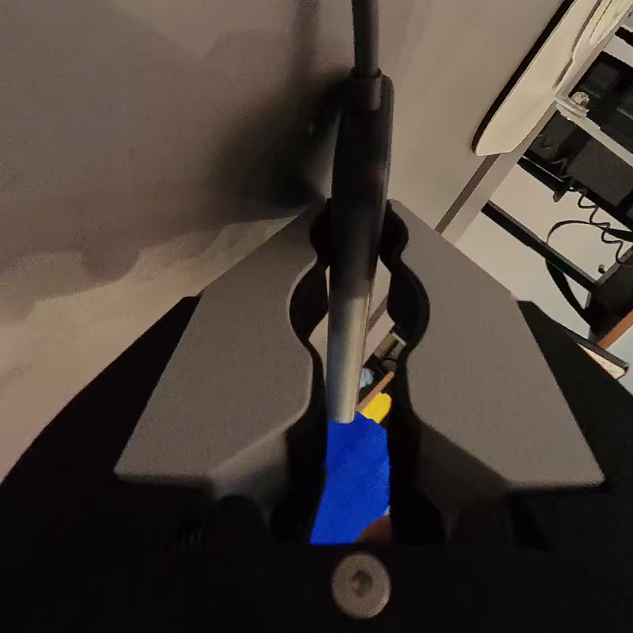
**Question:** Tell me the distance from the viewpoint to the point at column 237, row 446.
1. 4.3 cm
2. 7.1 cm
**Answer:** 2

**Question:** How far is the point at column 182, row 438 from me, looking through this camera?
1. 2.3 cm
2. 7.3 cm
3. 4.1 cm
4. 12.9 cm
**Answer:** 2

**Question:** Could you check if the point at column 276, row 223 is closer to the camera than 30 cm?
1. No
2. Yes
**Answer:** 2

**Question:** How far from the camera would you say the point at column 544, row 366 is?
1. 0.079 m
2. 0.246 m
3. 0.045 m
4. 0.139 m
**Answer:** 1

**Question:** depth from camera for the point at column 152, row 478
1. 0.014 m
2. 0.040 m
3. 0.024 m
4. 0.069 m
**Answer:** 4

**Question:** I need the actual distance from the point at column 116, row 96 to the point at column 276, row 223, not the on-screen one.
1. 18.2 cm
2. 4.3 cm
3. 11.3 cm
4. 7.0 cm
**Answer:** 4

